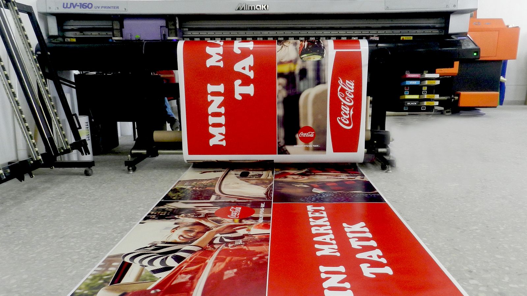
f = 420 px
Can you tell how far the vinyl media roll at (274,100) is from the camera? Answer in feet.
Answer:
9.2 feet.
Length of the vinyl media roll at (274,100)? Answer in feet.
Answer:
4.0 feet.
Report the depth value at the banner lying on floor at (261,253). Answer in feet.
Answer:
5.5 feet.
